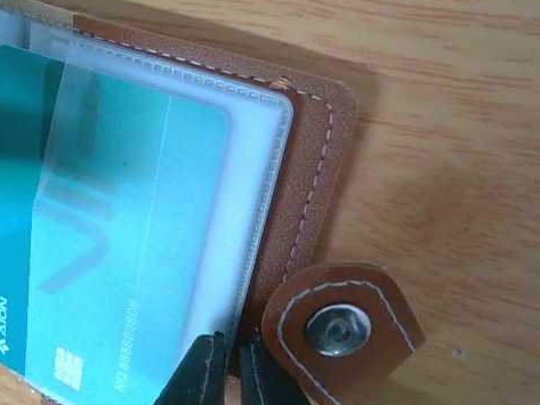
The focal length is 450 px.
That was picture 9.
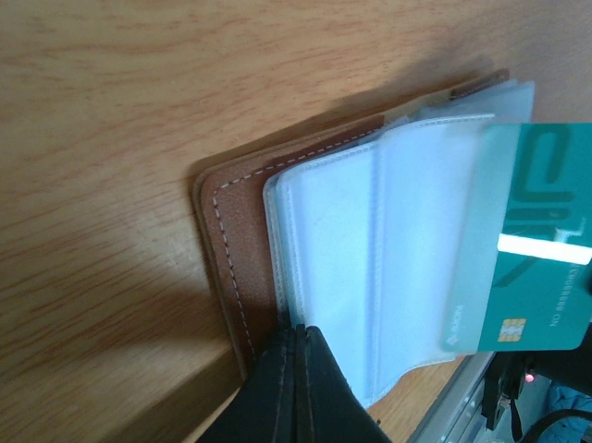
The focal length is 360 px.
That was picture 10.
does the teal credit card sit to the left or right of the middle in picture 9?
left
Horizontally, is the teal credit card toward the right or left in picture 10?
right
